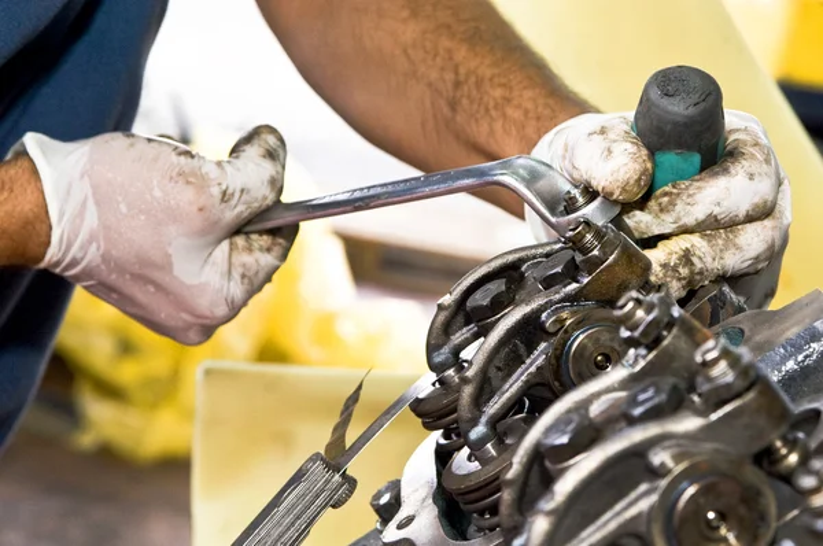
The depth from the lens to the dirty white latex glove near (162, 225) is 804 mm.
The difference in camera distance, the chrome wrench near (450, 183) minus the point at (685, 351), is 176 mm.
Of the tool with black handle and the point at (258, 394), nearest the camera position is the tool with black handle.
